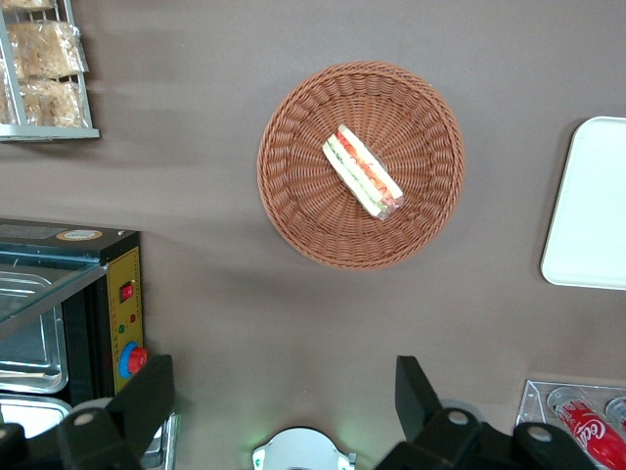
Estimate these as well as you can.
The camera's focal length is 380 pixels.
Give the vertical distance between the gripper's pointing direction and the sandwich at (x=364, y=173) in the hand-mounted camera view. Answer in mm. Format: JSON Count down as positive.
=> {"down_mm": -82}
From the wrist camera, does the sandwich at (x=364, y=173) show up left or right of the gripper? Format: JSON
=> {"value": "right"}
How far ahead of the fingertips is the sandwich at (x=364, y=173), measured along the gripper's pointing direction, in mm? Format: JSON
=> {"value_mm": 357}
